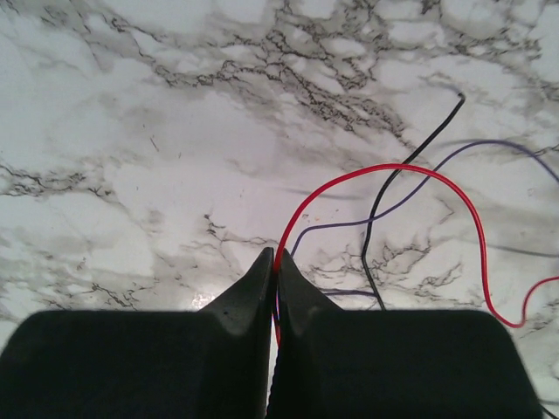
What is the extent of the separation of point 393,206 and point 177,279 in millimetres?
149

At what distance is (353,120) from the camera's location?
0.684 feet

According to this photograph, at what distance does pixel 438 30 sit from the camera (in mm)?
199

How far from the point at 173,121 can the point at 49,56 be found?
0.271 ft

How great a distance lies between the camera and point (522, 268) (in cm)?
22.5

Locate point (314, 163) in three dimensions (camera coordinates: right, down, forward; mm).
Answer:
(22, -29, 214)

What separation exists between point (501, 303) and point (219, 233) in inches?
7.70

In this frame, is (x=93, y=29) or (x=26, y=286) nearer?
(x=93, y=29)

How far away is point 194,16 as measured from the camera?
0.651 ft

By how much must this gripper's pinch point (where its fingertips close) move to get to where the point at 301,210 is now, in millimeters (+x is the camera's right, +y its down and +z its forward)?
(21, -18, 68)

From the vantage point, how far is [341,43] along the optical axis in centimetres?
20.1

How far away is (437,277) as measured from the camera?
0.226m

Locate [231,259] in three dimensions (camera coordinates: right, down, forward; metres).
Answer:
(-0.032, 0.032, 0.225)

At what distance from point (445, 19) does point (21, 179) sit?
0.279m

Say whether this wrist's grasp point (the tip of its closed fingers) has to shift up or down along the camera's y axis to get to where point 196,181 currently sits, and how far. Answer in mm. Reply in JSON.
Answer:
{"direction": "up", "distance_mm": 37}

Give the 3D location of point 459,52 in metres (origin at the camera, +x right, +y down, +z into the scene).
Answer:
(0.107, -0.094, 0.201)

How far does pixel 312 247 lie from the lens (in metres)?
0.223

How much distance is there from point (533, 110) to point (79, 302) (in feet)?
1.044

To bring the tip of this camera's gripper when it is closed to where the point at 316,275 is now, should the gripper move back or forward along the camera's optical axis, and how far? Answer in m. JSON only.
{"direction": "forward", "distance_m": 0.077}

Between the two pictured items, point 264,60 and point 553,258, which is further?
point 553,258

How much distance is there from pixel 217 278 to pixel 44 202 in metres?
0.122

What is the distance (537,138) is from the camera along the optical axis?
21.0 centimetres

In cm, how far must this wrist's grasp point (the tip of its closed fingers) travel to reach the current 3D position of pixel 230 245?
7.9

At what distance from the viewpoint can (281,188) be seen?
21.6cm

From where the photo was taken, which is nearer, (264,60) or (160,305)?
(264,60)
